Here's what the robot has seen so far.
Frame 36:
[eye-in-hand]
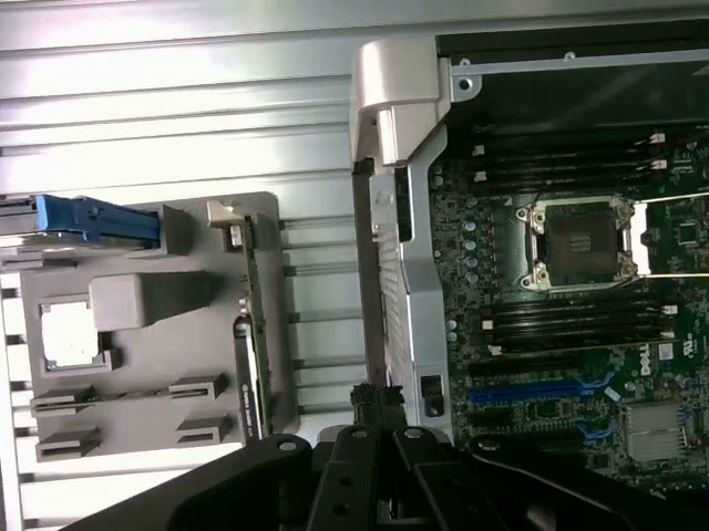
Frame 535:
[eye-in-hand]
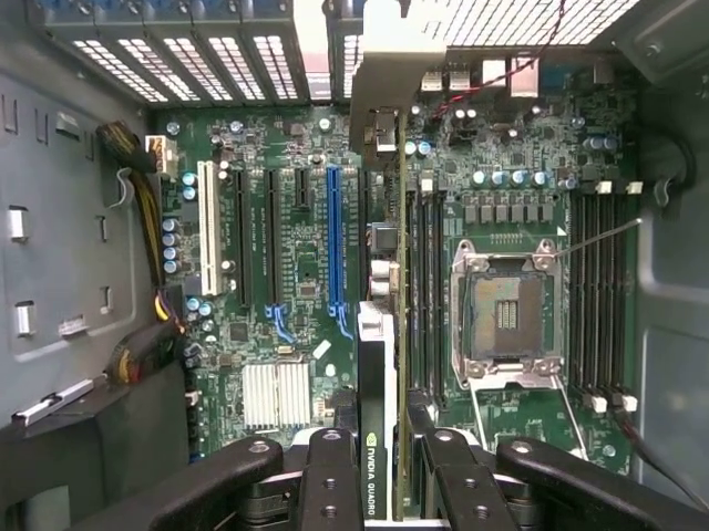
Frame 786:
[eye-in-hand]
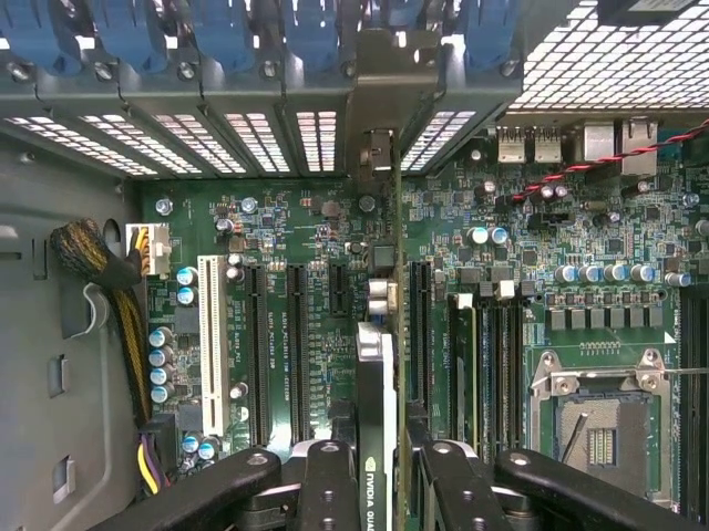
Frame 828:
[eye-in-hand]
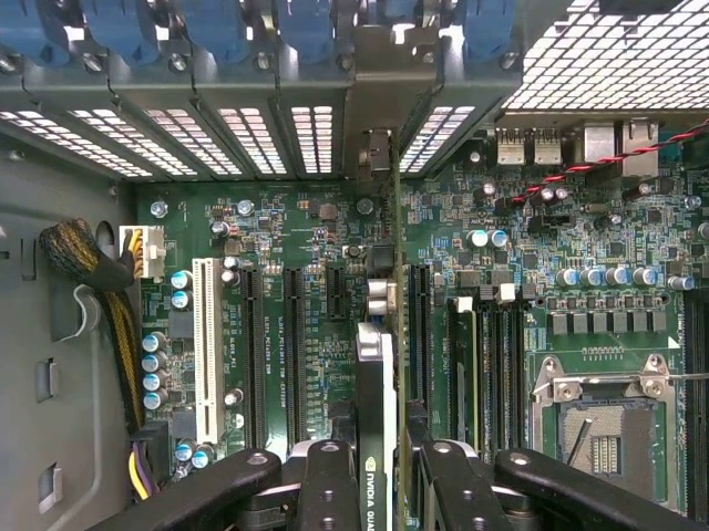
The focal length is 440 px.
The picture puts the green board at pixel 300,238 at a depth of 21.7 centimeters.
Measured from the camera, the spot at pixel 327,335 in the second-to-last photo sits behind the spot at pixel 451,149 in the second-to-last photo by 4.9 centimeters.
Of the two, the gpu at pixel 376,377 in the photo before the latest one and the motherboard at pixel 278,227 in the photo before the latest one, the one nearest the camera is the gpu.
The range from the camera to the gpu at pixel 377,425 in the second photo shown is 12.9 centimeters.
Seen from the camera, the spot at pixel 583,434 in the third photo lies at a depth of 22.6 centimeters.
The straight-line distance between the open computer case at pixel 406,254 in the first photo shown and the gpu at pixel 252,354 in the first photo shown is 13.4 centimeters.
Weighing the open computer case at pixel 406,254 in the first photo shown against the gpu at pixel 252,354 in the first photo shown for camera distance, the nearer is the open computer case.
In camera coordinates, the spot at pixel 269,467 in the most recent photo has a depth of 9.6 centimeters.
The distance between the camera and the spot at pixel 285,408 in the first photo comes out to 36.0 centimeters.
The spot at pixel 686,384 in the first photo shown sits 35.6 centimeters from the camera.
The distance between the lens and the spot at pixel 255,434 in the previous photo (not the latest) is 21.9 centimeters.
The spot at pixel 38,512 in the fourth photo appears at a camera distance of 14.8 centimeters.
